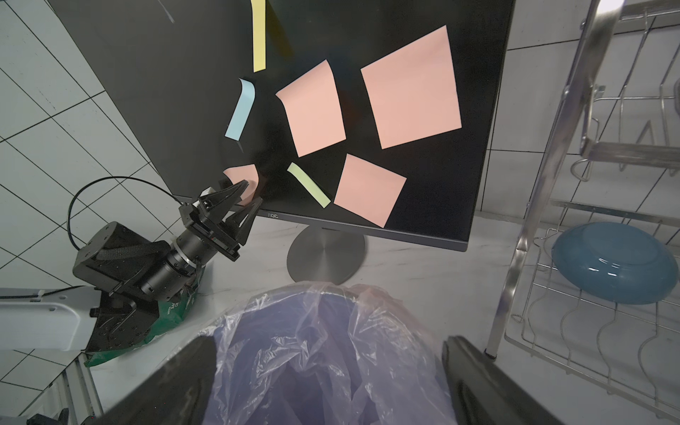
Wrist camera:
Relative to my fingers, the pink sticky note located at (409,80) is on my right.
The gripper-frame vertical offset from the gripper line to the pink sticky note located at (409,80) comes out to 9.2 cm up.
The yellow strip located at (294,169) sits 28.2 cm from the gripper's fingertips.
Counting only the direction the gripper points, the pink sticky note located at (409,80) is ahead of the jaw tips by 19.0 cm.
